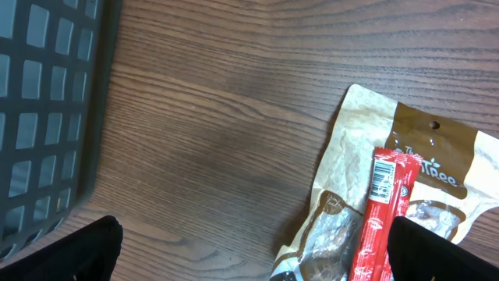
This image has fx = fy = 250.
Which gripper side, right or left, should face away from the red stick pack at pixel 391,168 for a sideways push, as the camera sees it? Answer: left
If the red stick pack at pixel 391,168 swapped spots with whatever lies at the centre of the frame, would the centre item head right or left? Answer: right
